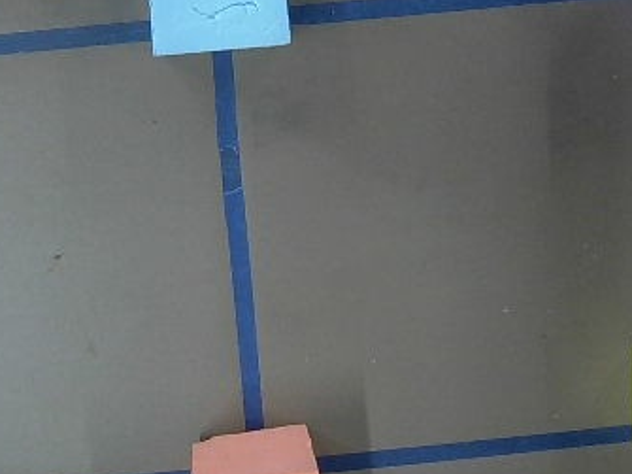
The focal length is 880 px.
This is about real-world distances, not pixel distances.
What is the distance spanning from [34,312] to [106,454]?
8.7 cm

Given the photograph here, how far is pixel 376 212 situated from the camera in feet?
1.503

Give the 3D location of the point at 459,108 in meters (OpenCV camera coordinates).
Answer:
(0.073, -0.065, 0.451)

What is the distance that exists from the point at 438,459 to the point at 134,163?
0.755ft

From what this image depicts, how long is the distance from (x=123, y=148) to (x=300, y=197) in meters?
0.094

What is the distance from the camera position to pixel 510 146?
45.9cm

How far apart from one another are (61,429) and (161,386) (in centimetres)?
5.9

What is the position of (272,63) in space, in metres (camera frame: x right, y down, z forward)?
(-0.022, -0.087, 0.436)

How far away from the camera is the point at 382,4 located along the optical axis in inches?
17.18

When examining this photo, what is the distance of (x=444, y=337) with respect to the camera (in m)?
0.476

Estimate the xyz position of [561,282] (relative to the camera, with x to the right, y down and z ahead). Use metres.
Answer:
(0.129, 0.024, 0.477)

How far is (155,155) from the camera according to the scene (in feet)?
1.442

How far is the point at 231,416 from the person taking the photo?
473mm

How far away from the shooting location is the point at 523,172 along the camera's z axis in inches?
18.20

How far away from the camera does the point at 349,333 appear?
470 mm

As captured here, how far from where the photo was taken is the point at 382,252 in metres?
0.463

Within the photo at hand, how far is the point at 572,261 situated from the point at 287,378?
16.3 cm

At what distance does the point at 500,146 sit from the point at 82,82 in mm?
215
